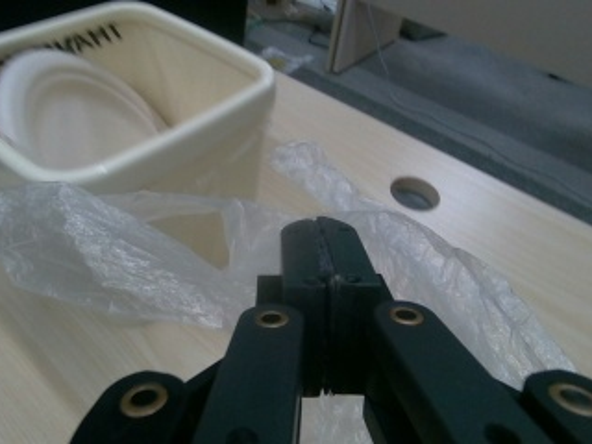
Operator: Compute the depth of the point at (528, 228) in camera coordinates. [mm] Tell me briefly.
Robot: Depth: 390 mm.
Operator: Compute the depth of the point at (339, 45) in camera coordinates. [mm] Tell me briefly.
Robot: Depth: 1706 mm.
Operator: Compute the depth of the point at (557, 311) in camera coordinates. [mm] Tell me briefly.
Robot: Depth: 330 mm.
Operator: Compute the depth of the point at (491, 36) in camera coordinates. [mm] Tell me briefly.
Robot: Depth: 1379 mm.
Operator: Compute the depth of the point at (60, 69) in camera coordinates. [mm] Tell me briefly.
Robot: Depth: 255 mm.
Operator: Compute the depth of the point at (474, 143) in camera coordinates. [mm] Tell me briefly.
Robot: Depth: 1574 mm.
Operator: Could you estimate how far the point at (65, 367) is from the camera, in mm? Tell me briefly.
Robot: Estimated at 257 mm.
